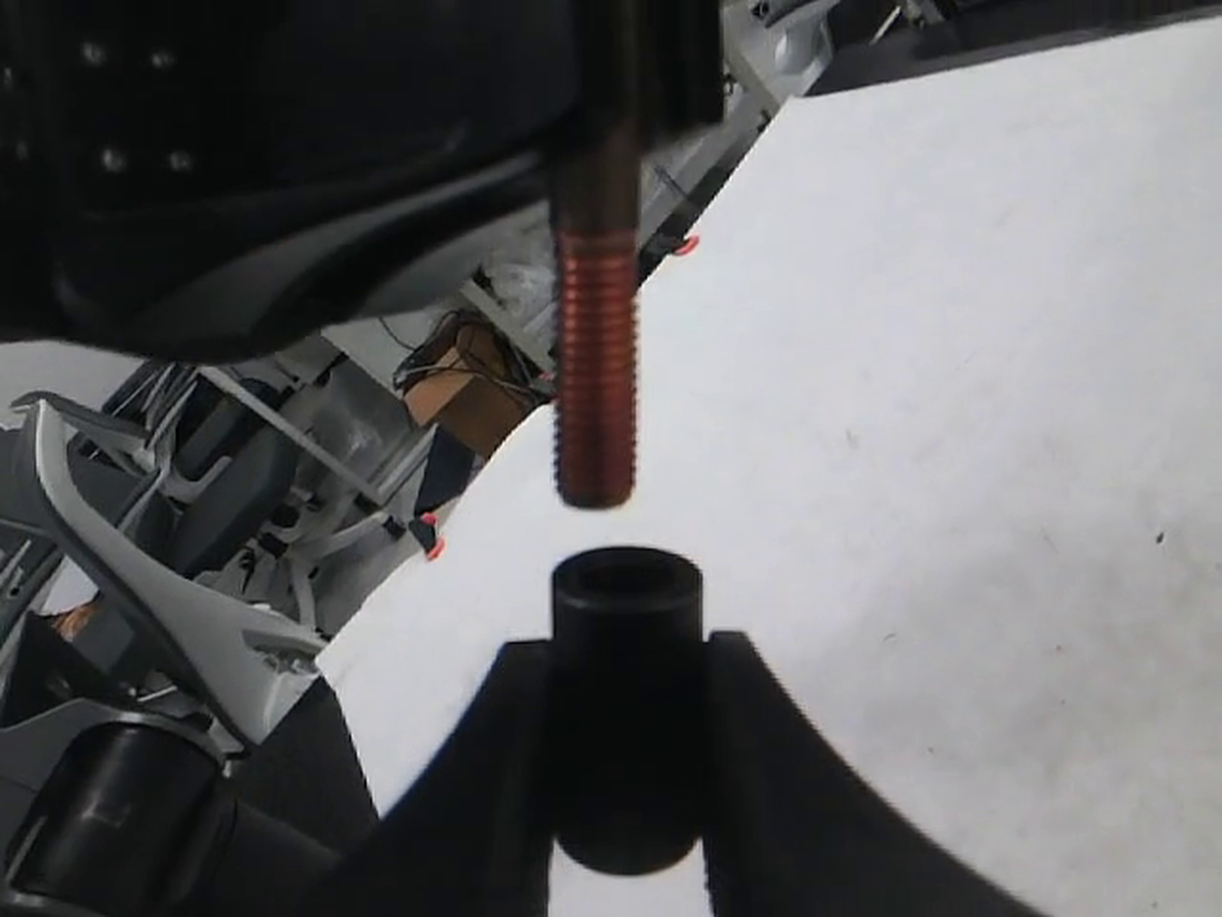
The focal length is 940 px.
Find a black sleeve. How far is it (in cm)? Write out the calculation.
Position in the image: (627, 631)
Edges: (625, 547), (625, 874)
Size in the image = 874 - 547 = 327 px
Actual size ~ 3.6 cm
Depth = focal length * actual size / size in the image = 940 * 3.6 / 327 = 10.3 cm
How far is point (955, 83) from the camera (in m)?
0.658
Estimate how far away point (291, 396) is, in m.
3.721
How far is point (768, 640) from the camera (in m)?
0.423
